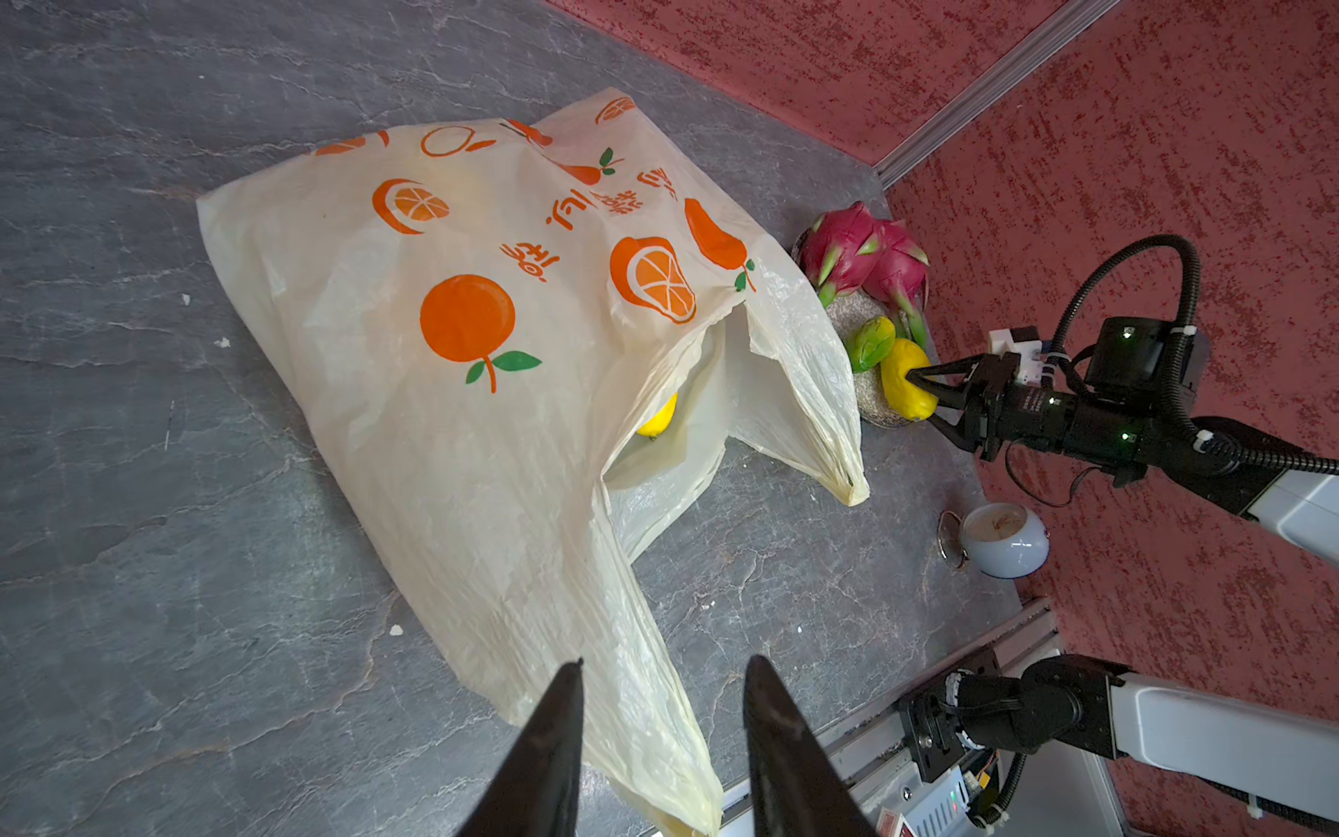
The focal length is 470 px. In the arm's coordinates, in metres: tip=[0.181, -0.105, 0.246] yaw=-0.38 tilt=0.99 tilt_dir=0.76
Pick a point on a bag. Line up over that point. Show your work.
Bag: pixel (485, 286)
Spot straight below the gripper: (509, 655)
Offset right in the image ≈ -0.030 m
Offset up in the image ≈ 0.154 m
Image right, in the arm's axes = (cos(yaw), sin(yaw)) = (cos(-0.38), sin(-0.38)) = (0.929, -0.371)
Image up, in the arm's axes = (-sin(yaw), cos(yaw)) = (0.371, 0.929)
Move = offset right × image right + offset up × image up = -0.030 × (0.929, -0.371) + 0.154 × (0.371, 0.929) = (0.029, 0.154) m
Goal = tip + move = (0.181, -0.105) + (0.029, 0.154) = (0.210, 0.049) m
Distance to move = √(0.029² + 0.154²) = 0.157 m
Lined up before the move (within 0.02 m)? 0.157 ≥ 0.02, so no
